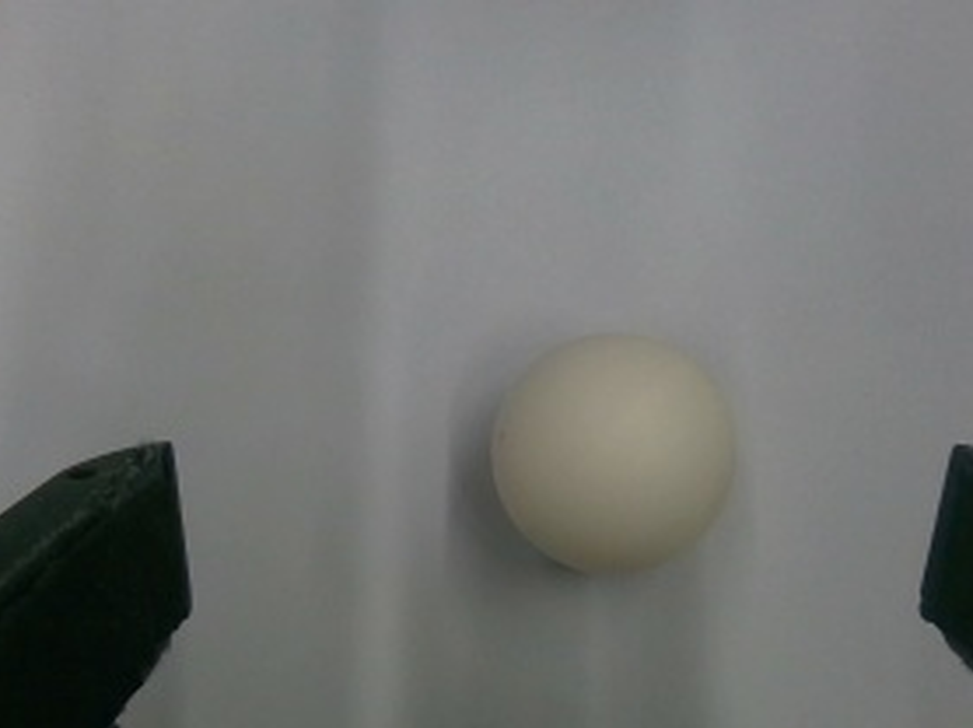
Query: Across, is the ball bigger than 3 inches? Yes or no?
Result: No
